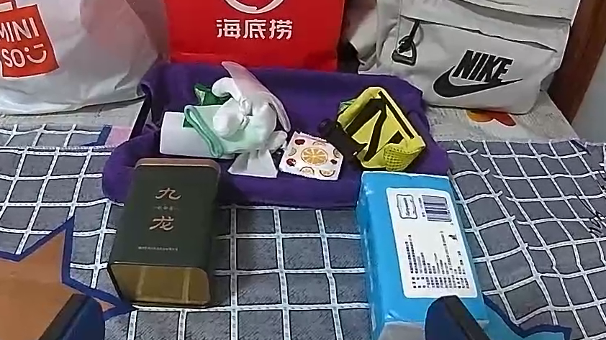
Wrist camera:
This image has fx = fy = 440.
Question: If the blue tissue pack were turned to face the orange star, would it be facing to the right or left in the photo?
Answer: left

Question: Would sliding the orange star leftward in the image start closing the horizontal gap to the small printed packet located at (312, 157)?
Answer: no

